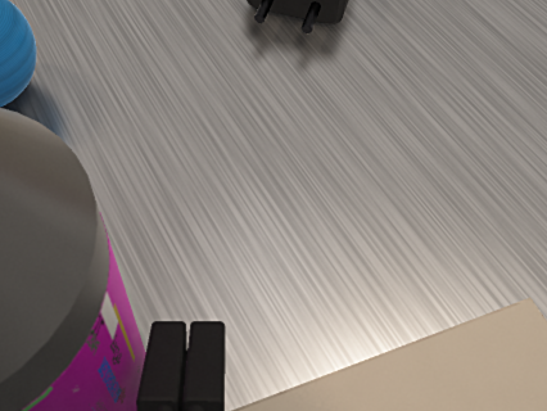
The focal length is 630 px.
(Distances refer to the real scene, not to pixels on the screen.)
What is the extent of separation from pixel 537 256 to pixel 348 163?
0.066 m

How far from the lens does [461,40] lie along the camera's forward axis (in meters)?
0.259

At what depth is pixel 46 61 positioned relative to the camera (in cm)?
24.2

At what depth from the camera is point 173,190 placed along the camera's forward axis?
0.212m

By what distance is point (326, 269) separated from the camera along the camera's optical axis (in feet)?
0.650

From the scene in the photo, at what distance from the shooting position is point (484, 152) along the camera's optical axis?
227mm

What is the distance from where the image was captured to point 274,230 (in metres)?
0.205

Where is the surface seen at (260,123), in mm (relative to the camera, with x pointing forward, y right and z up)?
(230, -5, 30)

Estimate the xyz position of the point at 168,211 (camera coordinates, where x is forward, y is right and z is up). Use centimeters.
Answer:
(20.7, -3.5, -0.2)

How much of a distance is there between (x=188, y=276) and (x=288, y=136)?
65 mm

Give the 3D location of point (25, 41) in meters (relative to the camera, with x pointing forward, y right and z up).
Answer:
(0.209, -0.084, 0.056)

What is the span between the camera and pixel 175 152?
22.1cm

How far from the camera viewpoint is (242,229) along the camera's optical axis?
0.671ft

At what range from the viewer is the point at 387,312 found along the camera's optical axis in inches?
7.53
